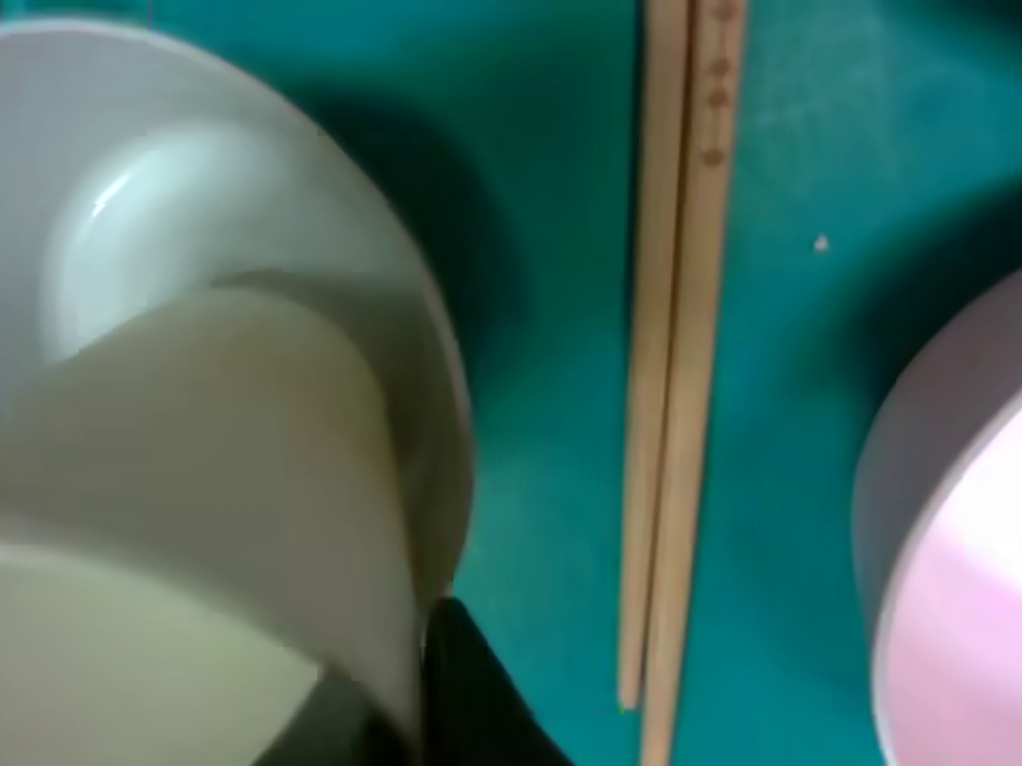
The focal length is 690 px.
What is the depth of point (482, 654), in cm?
7.5
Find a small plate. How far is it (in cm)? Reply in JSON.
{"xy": [995, 530], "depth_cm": 12.1}
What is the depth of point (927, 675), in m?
0.114
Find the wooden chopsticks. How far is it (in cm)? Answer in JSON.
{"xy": [673, 364], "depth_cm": 13.0}
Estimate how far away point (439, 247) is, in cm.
13.5
